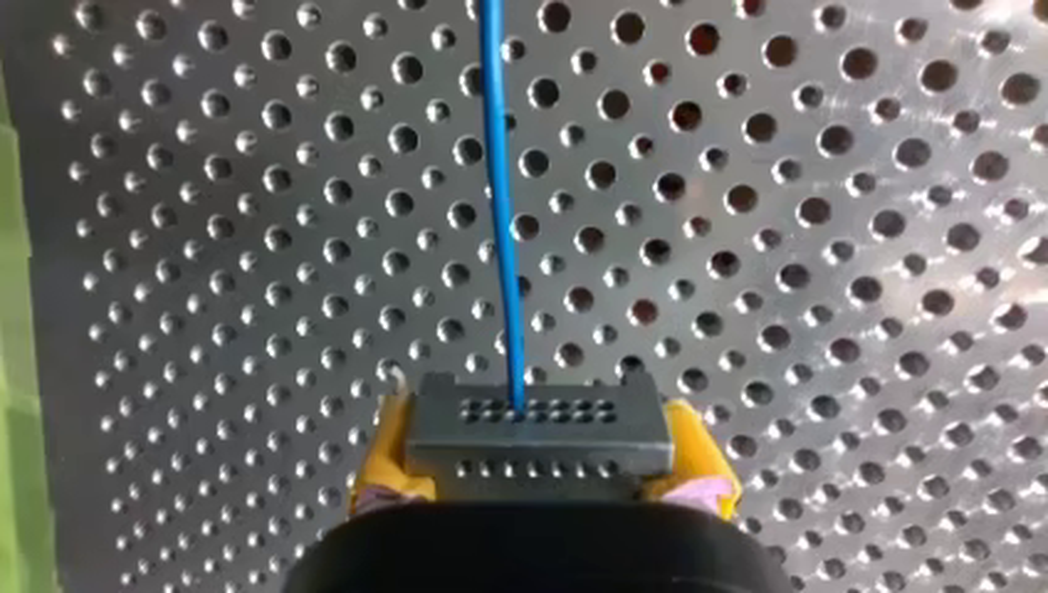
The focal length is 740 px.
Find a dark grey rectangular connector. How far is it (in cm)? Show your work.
Position in the image: (572, 450)
Edges: (409, 436), (668, 436)
Size in the image = 668 - 409 = 259 px
Real size ≈ 4.1 cm
Depth = focal length · real size / size in the image = 740 · 4.1 / 259 = 11.7 cm
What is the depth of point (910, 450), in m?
0.235
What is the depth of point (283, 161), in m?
0.232
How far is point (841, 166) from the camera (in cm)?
20.3
